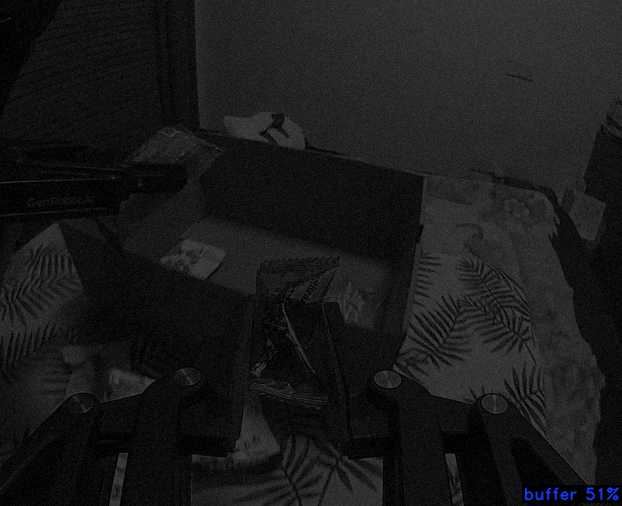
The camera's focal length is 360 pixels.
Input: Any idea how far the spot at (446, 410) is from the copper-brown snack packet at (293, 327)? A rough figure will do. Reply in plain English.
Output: Somewhere around 65 millimetres.
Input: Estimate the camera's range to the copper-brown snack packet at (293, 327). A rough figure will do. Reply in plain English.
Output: Estimated at 125 millimetres.
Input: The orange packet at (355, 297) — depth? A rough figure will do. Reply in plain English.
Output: It's 379 millimetres away.
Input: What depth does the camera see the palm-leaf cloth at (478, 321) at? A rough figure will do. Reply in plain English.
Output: That's 379 millimetres.
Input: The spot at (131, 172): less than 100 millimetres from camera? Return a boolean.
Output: false
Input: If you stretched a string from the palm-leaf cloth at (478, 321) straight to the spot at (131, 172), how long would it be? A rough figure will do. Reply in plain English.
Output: ~382 millimetres
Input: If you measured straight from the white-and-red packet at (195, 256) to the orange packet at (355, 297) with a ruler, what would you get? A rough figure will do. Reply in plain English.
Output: I get 195 millimetres.
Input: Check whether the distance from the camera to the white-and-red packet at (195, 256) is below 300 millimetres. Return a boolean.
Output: false
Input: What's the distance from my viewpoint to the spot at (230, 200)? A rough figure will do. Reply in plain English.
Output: That's 481 millimetres.
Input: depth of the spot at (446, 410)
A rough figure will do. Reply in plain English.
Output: The camera is 74 millimetres from the spot at (446, 410).
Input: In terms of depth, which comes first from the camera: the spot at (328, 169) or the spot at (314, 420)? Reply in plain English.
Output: The spot at (314, 420), I think.
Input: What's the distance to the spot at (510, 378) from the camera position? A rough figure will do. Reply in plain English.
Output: The camera is 313 millimetres from the spot at (510, 378).
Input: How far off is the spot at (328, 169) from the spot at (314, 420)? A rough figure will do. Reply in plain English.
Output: roughly 276 millimetres
